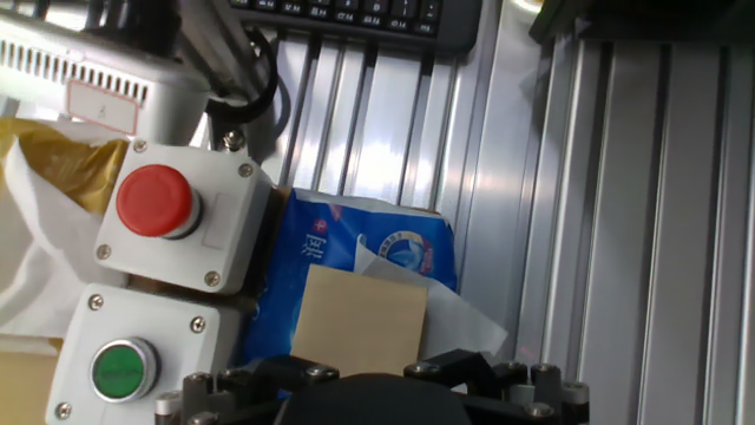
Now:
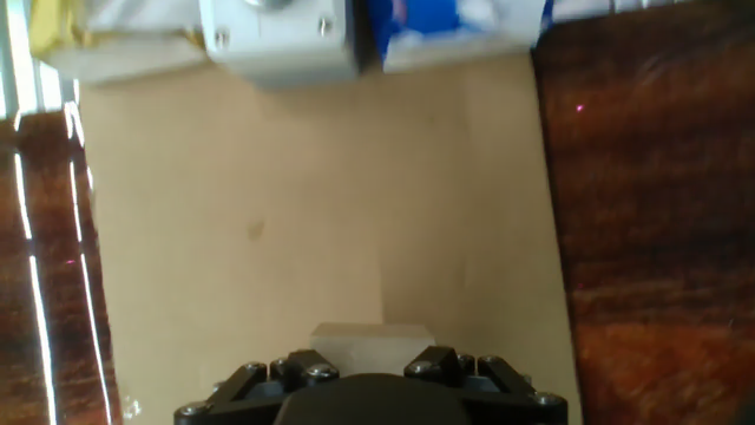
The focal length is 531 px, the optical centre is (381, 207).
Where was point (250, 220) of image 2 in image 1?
out of view
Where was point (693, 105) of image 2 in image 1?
out of view
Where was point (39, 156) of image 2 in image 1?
out of view
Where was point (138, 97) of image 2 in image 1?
[8, 360]
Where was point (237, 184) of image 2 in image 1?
out of view
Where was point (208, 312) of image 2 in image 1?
out of view
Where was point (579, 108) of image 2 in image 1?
out of view
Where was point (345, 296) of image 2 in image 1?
out of view
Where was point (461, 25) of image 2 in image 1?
out of view
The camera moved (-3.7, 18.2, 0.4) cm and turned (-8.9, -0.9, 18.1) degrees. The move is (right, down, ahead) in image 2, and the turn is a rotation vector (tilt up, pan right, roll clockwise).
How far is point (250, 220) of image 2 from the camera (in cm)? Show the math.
In image 1: out of view, so can't triangulate
Depth ≈ 34.3 cm
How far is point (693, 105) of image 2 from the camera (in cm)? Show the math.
In image 1: out of view, so can't triangulate
Depth ≈ 32.9 cm
